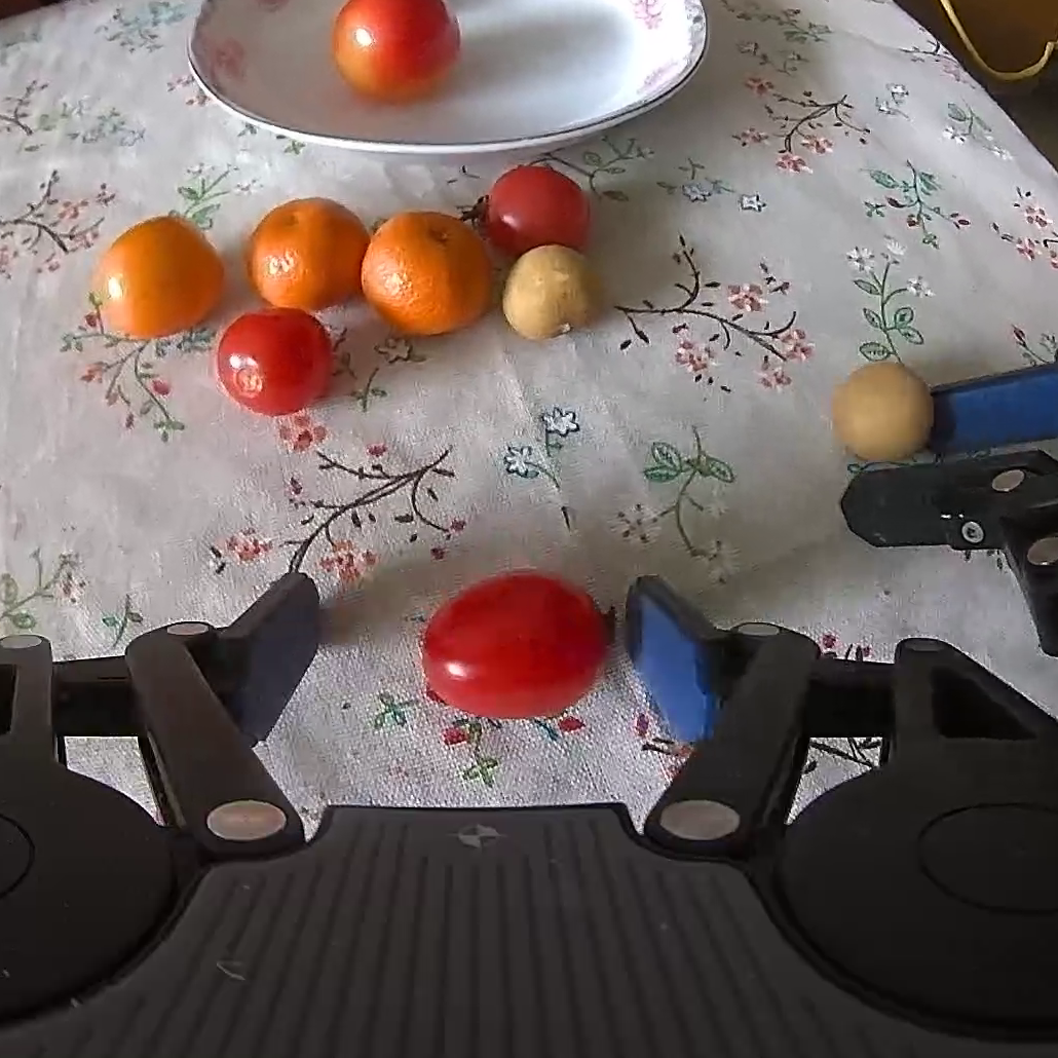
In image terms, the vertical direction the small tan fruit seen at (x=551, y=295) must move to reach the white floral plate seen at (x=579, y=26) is up.
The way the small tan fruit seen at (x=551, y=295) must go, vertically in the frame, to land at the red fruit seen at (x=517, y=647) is down.
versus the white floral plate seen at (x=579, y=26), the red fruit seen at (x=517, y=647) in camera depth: closer
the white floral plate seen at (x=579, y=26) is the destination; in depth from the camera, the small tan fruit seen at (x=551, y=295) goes farther
